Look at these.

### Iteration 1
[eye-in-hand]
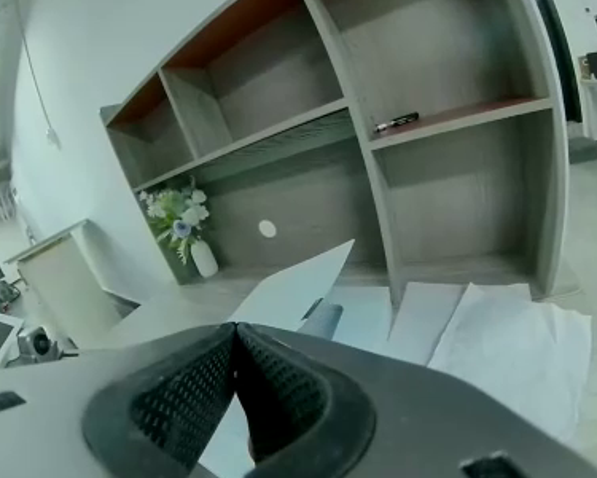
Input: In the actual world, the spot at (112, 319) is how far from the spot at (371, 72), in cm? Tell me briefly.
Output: roughly 154.0 centimeters
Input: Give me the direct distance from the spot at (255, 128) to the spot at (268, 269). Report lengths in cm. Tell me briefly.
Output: Straight line: 37.4 centimeters.
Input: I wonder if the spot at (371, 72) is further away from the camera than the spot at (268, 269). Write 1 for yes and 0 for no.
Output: 0

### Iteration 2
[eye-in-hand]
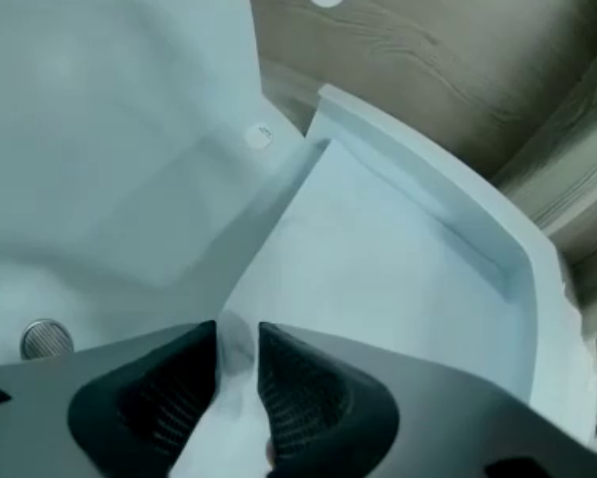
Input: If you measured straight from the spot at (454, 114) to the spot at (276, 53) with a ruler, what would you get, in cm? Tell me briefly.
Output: Just about 24.2 centimeters.
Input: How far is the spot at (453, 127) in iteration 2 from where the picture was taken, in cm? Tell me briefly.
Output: 26.8 centimeters from the camera.
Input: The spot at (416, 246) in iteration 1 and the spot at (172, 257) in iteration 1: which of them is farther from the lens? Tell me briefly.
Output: The spot at (172, 257) in iteration 1, I'd say.
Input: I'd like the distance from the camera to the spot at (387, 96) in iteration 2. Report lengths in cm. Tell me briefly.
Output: 27.2 centimeters, roughly.
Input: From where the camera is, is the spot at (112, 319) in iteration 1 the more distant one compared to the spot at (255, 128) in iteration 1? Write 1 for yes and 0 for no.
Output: 1
